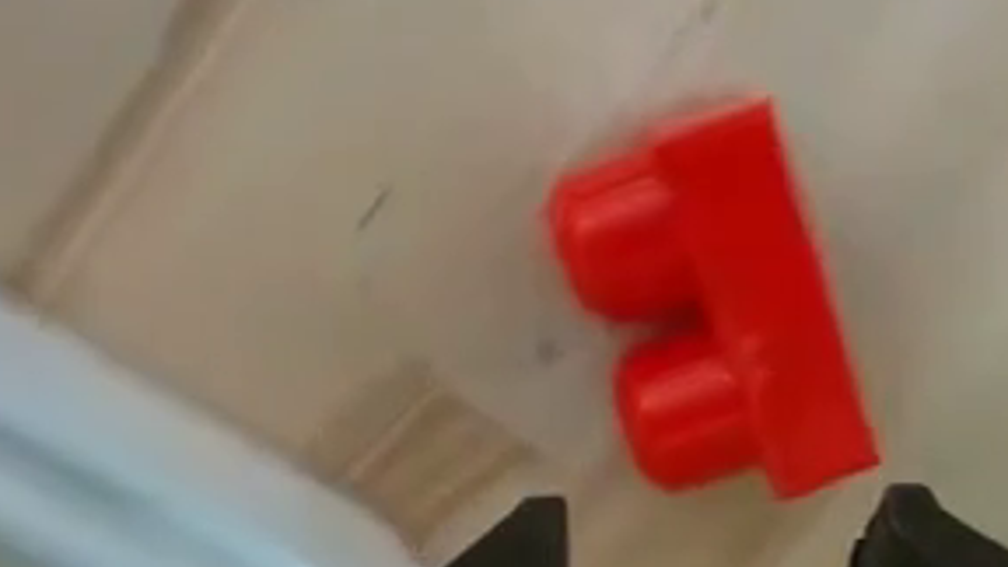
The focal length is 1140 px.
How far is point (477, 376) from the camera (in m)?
0.203
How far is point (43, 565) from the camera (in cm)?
19.2
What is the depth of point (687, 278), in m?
0.180
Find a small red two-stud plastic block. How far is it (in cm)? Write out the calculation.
Pixel: (680, 229)
Edges: (651, 137), (753, 465)
Apparent size = √((753 − 651)² + (465 − 137)²) = 343 px
Real size ≈ 5.6 cm
Depth = focal length × real size ÷ apparent size = 1140 × 5.6 ÷ 343 = 18.6 cm
